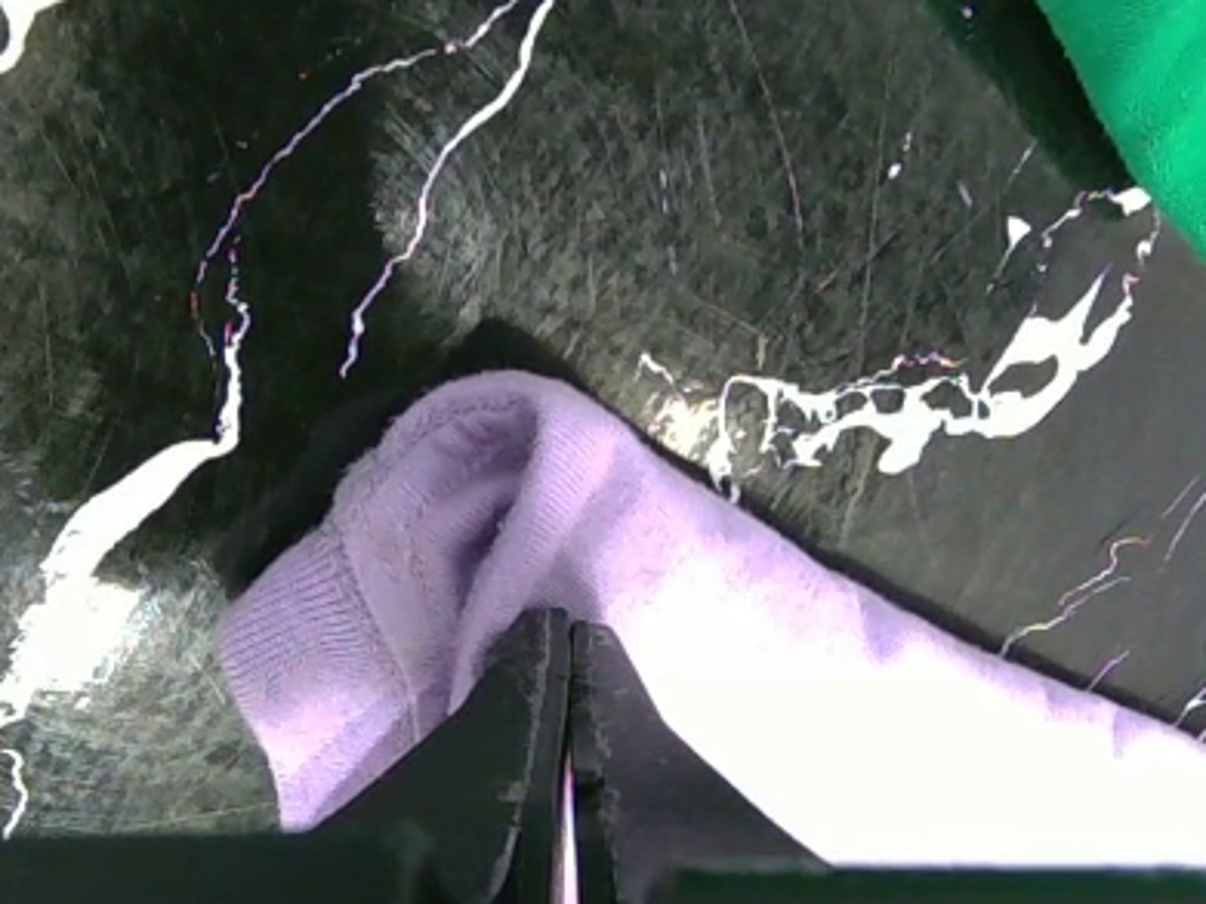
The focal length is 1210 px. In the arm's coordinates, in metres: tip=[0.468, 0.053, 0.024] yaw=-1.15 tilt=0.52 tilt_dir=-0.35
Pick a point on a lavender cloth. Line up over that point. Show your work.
Lavender cloth: at (896, 745)
Going straight down, the gripper lands at: (542, 601)
Gap right in the image ~ 0.052 m
Gap up in the image ~ -0.031 m
Image right, in the arm's axes = (cos(yaw), sin(yaw)) = (cos(-1.15), sin(-1.15)) = (0.408, -0.913)
Image up, in the arm's axes = (-sin(yaw), cos(yaw)) = (0.913, 0.408)
Move = gap right * image right + gap up * image up = 0.052 * (0.408, -0.913) + (-0.031) * (0.913, 0.408) = (-0.007, -0.060) m
New position = tip + move = (0.468, 0.053) + (-0.007, -0.060) = (0.461, -0.007) m
Length of the move = sqrt((-0.007)**2 + (-0.060)**2) = 0.060 m
Already lined up (within 0.02 m)? 0.060 >= 0.02, so no
